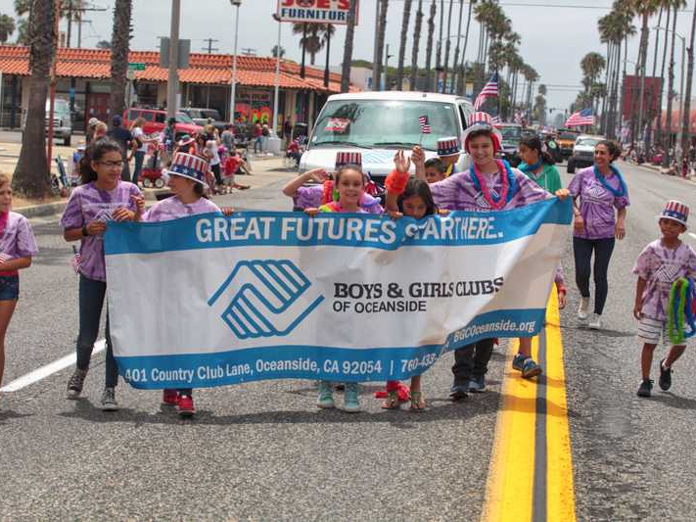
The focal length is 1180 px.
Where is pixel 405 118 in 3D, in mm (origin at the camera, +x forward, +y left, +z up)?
(15310, -748, 1850)

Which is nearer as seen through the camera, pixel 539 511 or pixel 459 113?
pixel 539 511

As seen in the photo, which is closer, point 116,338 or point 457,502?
point 457,502

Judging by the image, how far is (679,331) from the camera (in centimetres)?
835

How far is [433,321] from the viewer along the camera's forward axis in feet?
25.3

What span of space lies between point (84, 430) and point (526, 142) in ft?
17.9

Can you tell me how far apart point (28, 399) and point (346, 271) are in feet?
7.28

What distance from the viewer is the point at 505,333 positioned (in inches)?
325

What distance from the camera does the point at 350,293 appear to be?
24.9 feet

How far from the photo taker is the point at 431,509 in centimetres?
554

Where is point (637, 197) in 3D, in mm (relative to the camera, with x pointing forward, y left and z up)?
(40750, -9973, 2190)

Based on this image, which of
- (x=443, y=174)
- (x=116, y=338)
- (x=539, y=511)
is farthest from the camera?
(x=443, y=174)

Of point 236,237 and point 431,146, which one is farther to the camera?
point 431,146

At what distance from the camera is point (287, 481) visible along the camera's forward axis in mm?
5932

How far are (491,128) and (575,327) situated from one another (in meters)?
4.05

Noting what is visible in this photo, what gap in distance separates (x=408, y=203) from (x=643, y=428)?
206 cm

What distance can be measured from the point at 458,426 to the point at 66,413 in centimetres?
242

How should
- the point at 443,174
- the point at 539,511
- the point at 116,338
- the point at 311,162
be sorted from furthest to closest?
1. the point at 311,162
2. the point at 443,174
3. the point at 116,338
4. the point at 539,511

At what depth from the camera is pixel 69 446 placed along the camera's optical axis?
21.3ft

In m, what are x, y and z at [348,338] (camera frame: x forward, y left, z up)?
(7.57, -0.01, -0.50)

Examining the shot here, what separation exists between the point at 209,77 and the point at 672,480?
202 ft

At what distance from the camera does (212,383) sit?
24.1 feet

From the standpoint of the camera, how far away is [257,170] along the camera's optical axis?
45448mm
